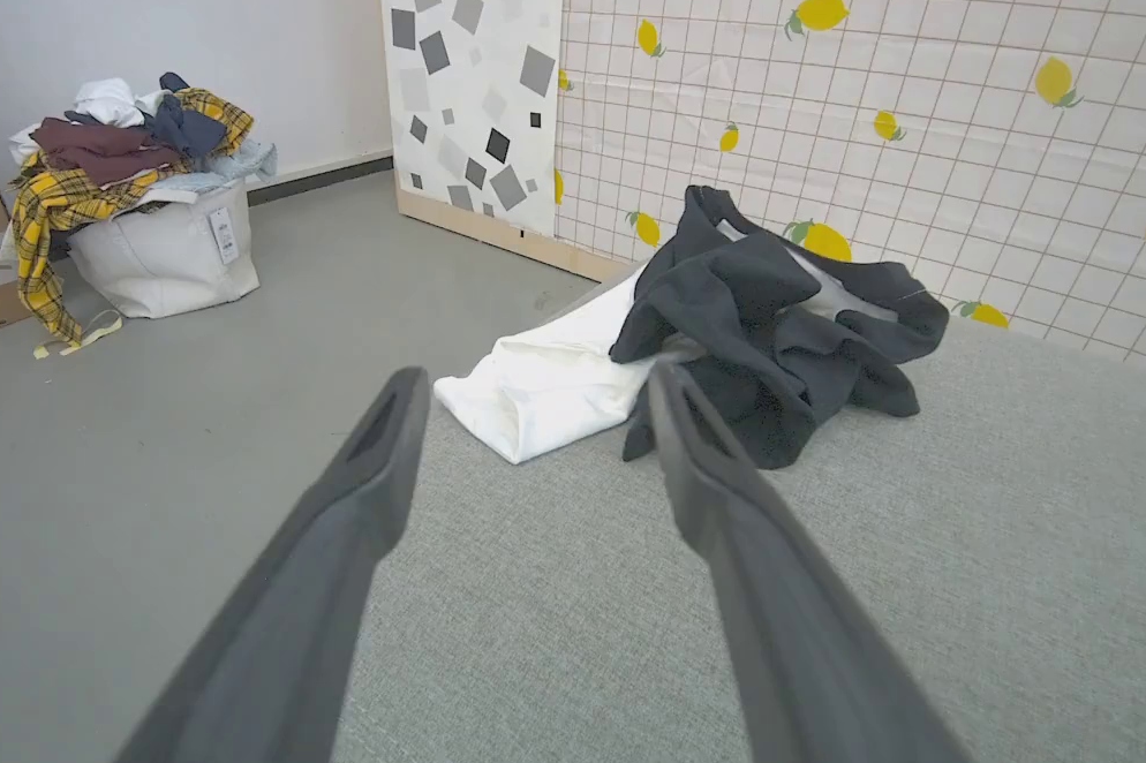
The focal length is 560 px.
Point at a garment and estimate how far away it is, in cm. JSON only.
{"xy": [117, 152], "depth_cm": 99.8}
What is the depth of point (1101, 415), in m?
0.336
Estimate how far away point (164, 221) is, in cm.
109.6
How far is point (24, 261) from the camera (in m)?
1.004
